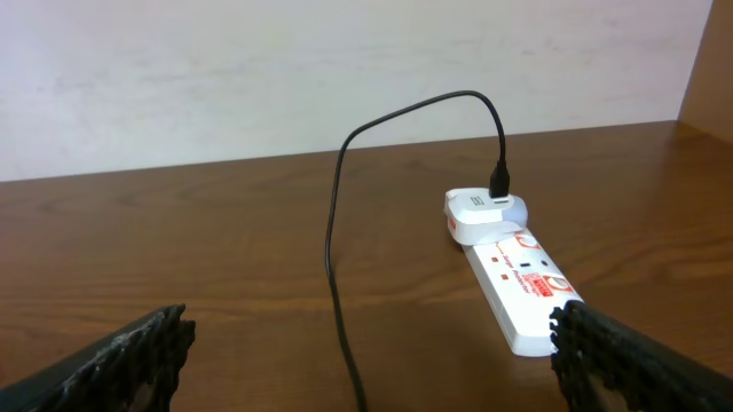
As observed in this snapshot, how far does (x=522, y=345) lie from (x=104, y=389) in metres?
0.260

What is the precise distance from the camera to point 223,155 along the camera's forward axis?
613 millimetres

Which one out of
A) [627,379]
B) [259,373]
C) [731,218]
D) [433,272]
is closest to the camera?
[627,379]

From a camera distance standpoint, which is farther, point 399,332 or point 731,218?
point 731,218

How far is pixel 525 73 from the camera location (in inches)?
22.69

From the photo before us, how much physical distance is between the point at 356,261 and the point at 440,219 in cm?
11.3

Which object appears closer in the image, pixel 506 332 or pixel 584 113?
pixel 506 332

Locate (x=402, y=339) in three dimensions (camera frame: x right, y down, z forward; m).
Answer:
(0.031, 0.105, 0.288)

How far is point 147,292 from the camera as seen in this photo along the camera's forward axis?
36.6 cm

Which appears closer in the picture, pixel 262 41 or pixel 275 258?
pixel 275 258

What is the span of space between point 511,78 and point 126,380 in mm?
622

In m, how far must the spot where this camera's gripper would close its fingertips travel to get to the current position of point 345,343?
0.208

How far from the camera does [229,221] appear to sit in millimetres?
462

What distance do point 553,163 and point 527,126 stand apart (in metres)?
0.134

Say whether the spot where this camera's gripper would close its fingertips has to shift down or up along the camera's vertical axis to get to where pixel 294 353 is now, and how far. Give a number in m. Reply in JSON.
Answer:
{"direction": "down", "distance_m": 0.080}

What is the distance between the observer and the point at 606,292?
31.2 centimetres

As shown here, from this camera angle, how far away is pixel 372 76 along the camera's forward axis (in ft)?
1.851

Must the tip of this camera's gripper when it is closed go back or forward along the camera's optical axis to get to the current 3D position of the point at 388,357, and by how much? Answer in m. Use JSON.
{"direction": "forward", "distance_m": 0.180}

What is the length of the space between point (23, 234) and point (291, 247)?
0.384 m

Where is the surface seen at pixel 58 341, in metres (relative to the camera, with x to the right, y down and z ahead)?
(-0.265, 0.120, 0.321)

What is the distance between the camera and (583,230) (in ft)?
1.251

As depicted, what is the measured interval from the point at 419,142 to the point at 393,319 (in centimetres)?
38.2

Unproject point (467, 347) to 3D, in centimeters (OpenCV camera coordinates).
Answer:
(7.8, 10.6, 27.5)

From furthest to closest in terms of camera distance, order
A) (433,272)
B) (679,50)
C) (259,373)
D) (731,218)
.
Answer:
(679,50)
(731,218)
(433,272)
(259,373)

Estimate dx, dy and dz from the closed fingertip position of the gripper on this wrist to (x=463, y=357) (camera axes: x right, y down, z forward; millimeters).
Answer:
(73, 76, 173)

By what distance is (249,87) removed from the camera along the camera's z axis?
1.844 feet

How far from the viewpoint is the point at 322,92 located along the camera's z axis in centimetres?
57.2
